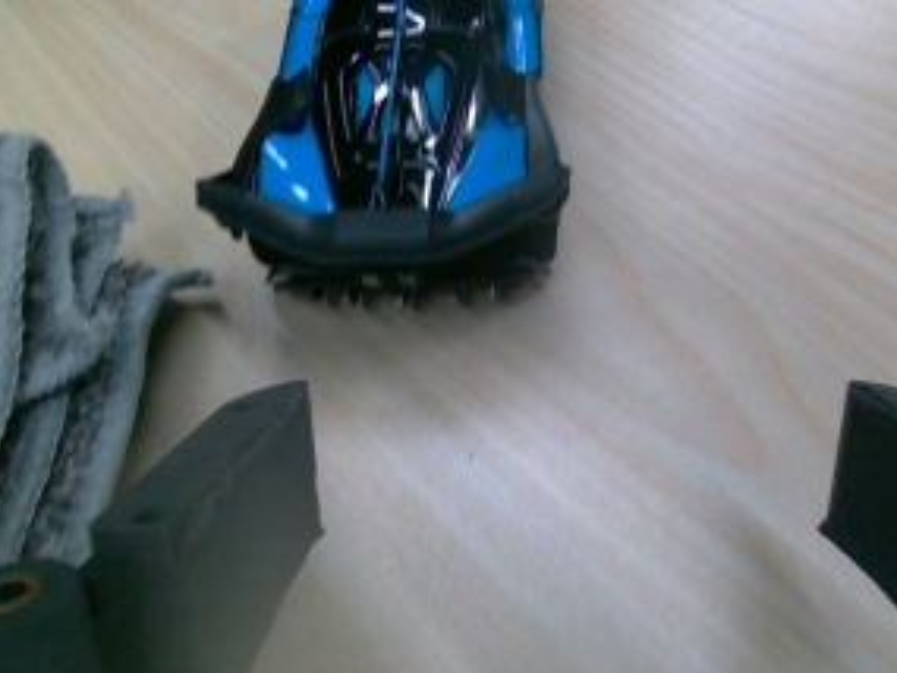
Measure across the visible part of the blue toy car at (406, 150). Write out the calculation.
Actual span ≈ 6.1 cm
Endpoints: (240, 150), (555, 150)
Span in the image = 555 - 240 = 315 px
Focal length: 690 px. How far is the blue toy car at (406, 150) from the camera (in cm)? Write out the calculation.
Depth = focal length · actual span / span in the image = 690 · 6.1 / 315 = 13.4 cm
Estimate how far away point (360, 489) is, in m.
0.13
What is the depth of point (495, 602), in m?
0.12
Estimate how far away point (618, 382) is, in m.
0.14
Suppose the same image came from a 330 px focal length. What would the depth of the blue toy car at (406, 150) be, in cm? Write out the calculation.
Depth = focal length · actual span / span in the image = 330 · 6.1 / 315 = 6.4 cm
